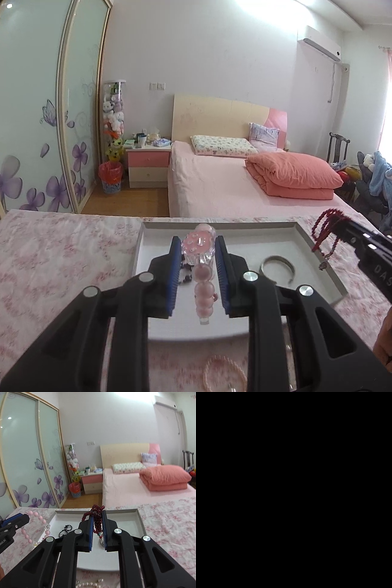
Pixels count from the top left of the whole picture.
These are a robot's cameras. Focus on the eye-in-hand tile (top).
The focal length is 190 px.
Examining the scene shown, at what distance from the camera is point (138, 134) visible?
1894 mm

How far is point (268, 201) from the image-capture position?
1.127m

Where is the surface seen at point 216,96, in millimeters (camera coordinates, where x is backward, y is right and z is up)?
(-1943, 239, 1168)

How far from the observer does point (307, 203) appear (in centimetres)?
115.4

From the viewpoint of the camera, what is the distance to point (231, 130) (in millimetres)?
2102

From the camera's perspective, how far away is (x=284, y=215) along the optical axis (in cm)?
101.3

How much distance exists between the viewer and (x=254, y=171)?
1.446m

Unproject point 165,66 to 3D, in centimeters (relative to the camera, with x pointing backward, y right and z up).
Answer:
(-168.4, -33.9, 143.5)

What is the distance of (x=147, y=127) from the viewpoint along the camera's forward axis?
200.5 cm

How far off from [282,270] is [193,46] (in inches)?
88.55

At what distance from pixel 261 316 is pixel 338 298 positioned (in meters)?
0.268

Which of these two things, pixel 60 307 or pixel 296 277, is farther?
pixel 296 277

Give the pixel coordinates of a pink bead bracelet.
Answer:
(203, 280)

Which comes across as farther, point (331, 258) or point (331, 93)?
point (331, 93)

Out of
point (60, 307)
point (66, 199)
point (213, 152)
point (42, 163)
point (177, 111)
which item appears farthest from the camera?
point (177, 111)

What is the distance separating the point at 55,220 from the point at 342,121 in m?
3.480

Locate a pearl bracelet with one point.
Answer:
[223, 374]

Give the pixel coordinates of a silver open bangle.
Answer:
[277,259]

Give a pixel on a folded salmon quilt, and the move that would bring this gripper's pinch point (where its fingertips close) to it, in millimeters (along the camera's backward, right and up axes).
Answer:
[292, 177], offset (-973, 636, 156)

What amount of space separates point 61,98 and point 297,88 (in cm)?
270.8

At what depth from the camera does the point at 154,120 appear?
1.974 meters

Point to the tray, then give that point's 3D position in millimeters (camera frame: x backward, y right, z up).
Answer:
[302,234], at (-341, 226, -81)
